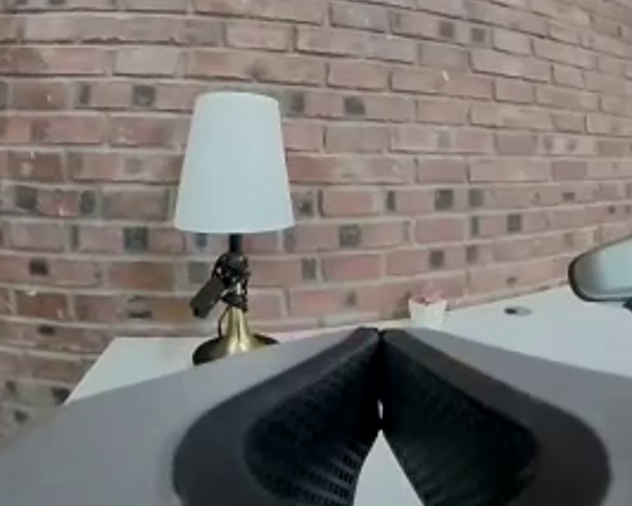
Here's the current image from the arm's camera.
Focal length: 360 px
From where the picture was taken, pixel column 566, row 236 is about 74.8cm away.
The lamp @ column 234, row 219 has a depth from the camera of 43.2cm.
Relative to the camera, pixel column 179, row 51 sits at a depth of 53.6cm.
